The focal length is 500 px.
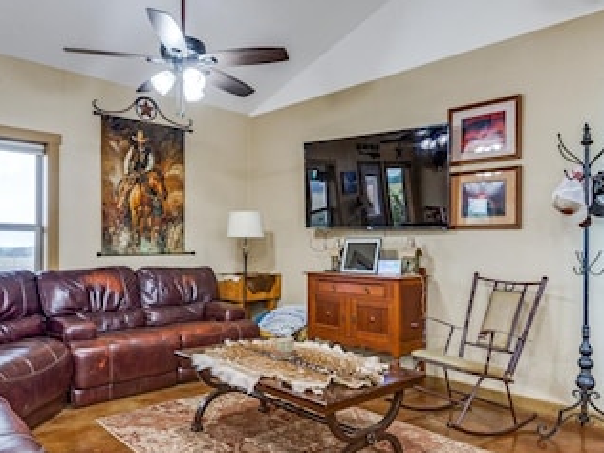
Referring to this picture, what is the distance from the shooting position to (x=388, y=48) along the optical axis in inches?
182

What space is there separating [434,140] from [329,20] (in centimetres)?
155

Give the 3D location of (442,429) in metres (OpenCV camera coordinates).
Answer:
(0.89, 1.30, 3.21)

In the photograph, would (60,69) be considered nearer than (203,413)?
No

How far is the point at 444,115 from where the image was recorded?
4.21 metres

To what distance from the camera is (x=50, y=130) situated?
4.61m

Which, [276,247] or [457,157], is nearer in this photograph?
[457,157]

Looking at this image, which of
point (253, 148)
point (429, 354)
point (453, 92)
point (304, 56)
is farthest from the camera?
point (253, 148)

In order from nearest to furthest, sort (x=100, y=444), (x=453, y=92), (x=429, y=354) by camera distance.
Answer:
(x=100, y=444)
(x=429, y=354)
(x=453, y=92)

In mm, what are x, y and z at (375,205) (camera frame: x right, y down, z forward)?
(662, -185, 4628)

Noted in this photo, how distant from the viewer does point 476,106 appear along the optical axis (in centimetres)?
399

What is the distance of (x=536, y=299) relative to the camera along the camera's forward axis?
341 centimetres

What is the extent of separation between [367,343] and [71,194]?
307 centimetres

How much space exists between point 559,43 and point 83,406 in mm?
4223

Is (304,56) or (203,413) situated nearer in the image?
(203,413)

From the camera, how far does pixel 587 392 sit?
126 inches

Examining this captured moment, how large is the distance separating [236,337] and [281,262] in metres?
1.35

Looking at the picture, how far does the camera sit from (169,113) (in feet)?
17.8

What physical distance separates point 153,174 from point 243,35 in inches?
67.5

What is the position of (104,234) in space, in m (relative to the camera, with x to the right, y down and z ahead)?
(-1.98, 0.08, 4.96)

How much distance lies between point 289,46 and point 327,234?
1873mm

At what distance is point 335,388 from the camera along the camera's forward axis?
96.4 inches

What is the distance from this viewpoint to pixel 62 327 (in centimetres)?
375
